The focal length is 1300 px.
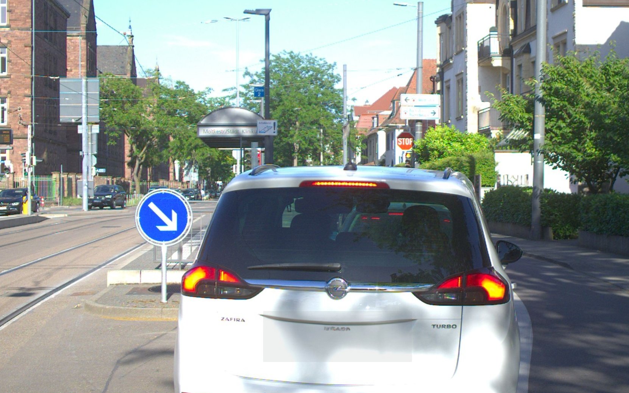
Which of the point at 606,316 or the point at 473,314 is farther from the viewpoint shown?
the point at 606,316

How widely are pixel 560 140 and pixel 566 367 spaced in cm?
2391

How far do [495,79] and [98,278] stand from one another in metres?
48.5

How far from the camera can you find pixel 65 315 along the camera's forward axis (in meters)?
15.1

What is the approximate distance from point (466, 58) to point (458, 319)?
65.8 meters

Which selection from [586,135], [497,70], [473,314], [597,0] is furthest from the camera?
[497,70]

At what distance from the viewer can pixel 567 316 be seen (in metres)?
15.7

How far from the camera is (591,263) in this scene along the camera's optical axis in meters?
25.2

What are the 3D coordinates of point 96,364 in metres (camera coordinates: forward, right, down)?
(11.04, -1.86, 1.43)

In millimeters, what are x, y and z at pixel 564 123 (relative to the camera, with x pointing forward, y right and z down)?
(34755, 6726, -1952)

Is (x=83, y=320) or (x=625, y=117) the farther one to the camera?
(x=625, y=117)

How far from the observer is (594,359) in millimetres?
11895

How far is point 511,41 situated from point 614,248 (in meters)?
38.4

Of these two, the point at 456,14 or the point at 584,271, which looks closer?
the point at 584,271

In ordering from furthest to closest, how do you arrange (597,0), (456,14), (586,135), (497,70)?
(456,14)
(497,70)
(597,0)
(586,135)

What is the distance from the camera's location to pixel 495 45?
6540 cm

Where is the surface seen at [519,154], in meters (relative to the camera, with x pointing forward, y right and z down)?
(45.78, 7.25, -1.48)

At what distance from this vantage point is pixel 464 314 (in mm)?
6184

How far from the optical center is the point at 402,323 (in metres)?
6.22

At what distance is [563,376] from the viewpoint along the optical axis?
1091 cm

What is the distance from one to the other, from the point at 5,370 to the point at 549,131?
2573 centimetres

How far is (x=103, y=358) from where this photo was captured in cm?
1140

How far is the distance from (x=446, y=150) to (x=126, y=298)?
42.2 metres
